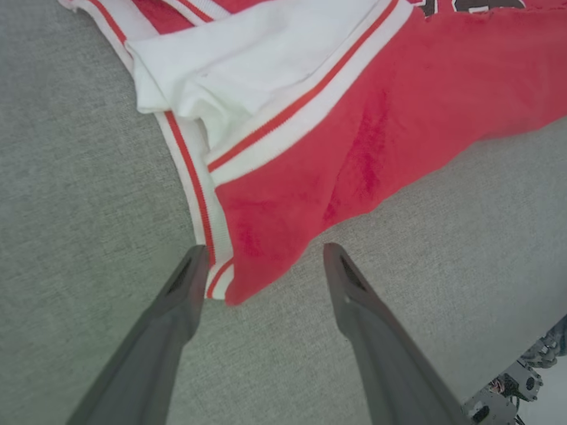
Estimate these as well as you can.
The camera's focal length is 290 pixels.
Find the depth of pixel x=445, y=325. Give it in centimeters.
20.8

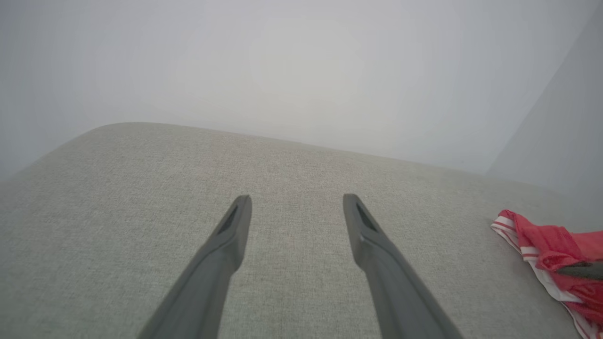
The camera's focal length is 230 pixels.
Find the depth of pixel x=291, y=266. Give it in centimeters.
21.1

